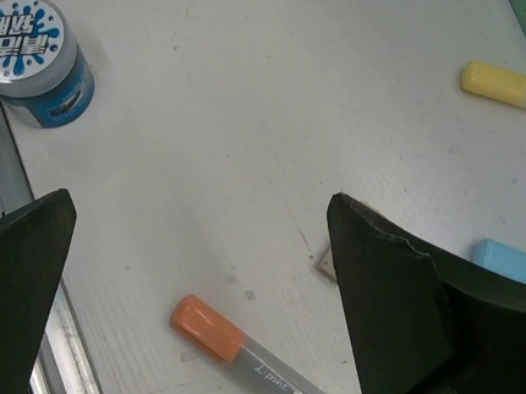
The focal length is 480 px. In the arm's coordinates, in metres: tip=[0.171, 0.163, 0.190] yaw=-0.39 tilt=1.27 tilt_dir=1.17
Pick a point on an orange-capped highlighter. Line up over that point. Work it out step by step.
Orange-capped highlighter: at (253, 365)
Going straight down, the gripper lands at: (201, 277)
Offset right in the picture ≈ 0.032 m
Offset up in the picture ≈ -0.053 m
Picture right, in the arm's axes = (cos(yaw), sin(yaw)) = (cos(-0.39), sin(-0.39)) = (0.925, -0.380)
Picture up, in the arm's axes = (-sin(yaw), cos(yaw)) = (0.380, 0.925)
Move = offset right × picture right + offset up × picture up = 0.032 × (0.925, -0.380) + (-0.053) × (0.380, 0.925) = (0.009, -0.061) m
New position = tip + move = (0.171, 0.163) + (0.009, -0.061) = (0.180, 0.102) m
Distance to move = √(0.009² + (-0.061)²) = 0.062 m
Lined up before moving (within 0.02 m)? 0.062 ≥ 0.02, so no
